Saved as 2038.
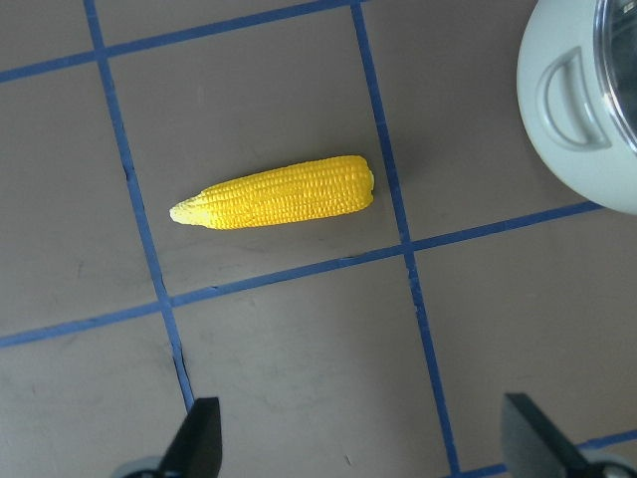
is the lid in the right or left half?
right

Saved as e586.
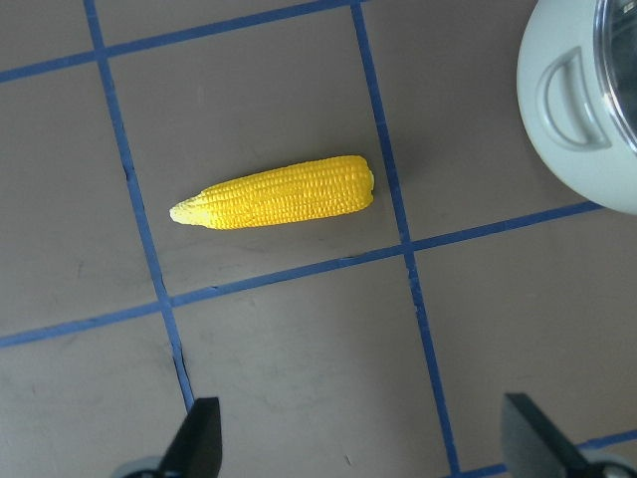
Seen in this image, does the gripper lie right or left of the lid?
left

